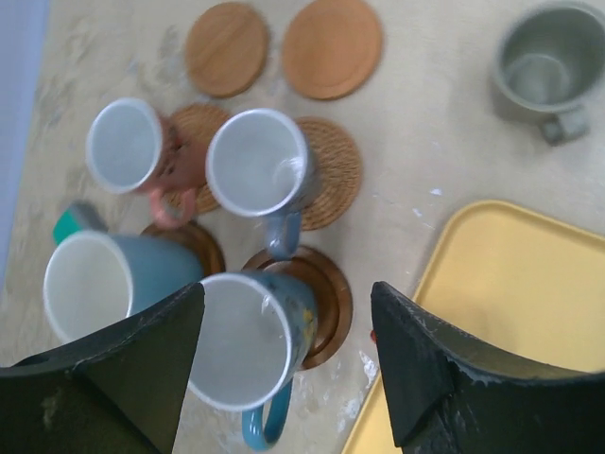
(1) Find the depth of the surface at 456,44.
a: 181 mm b: 288 mm
Solution: b
(2) Need depth of the surface at 215,292 from the camera.
a: 243 mm b: 148 mm c: 659 mm d: 400 mm
Solution: a
(3) Estimate the distance that separates the surface at 25,233 and the surface at 416,338.
a: 504 mm b: 796 mm c: 319 mm
Solution: a
(4) Along the viewing direction, how far away is the surface at 25,233?
a: 887 mm b: 623 mm c: 437 mm
Solution: c
(5) Farther one, the surface at 389,434 or the surface at 416,338?
a: the surface at 416,338 b: the surface at 389,434
Solution: b
(6) Depth of the surface at 585,354 from the viewer?
a: 114 mm b: 171 mm c: 255 mm d: 76 mm
Solution: c
